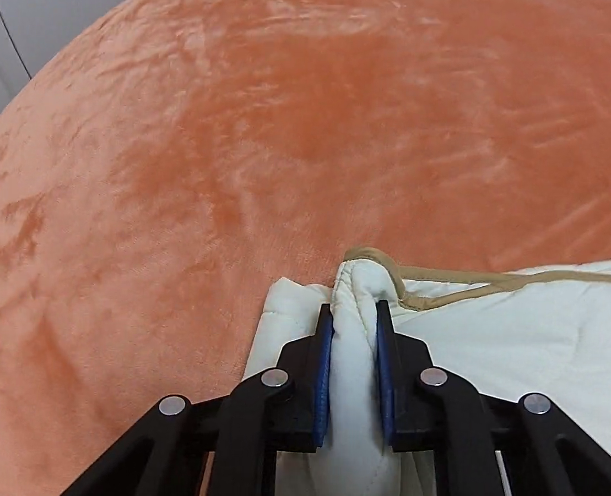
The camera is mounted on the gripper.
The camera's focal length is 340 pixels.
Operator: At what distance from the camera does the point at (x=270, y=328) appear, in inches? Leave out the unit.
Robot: 5.6
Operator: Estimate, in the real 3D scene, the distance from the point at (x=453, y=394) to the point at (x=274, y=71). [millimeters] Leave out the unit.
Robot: 225
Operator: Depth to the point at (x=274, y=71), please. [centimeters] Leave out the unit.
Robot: 21.8
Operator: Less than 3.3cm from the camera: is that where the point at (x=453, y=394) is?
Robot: Nope.
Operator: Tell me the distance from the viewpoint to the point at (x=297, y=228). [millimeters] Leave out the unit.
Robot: 166
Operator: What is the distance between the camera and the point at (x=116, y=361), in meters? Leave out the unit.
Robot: 0.135
